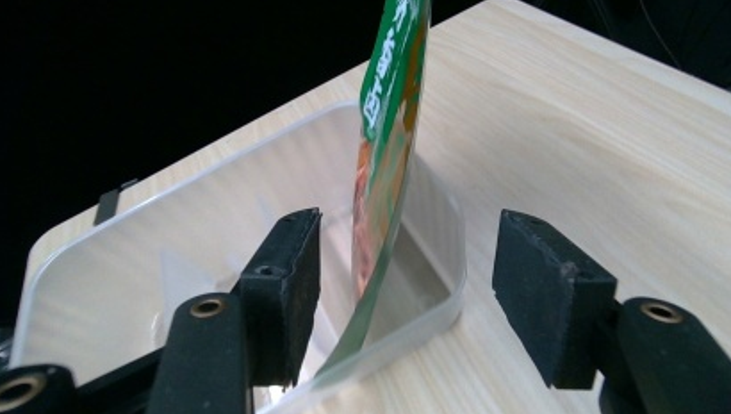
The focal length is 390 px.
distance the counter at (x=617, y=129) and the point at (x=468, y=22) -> about 9.0 inches
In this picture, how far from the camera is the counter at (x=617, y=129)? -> about 11.8 inches
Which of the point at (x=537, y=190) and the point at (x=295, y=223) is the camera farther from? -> the point at (x=537, y=190)
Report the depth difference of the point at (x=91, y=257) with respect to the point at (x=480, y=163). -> about -2.5 inches
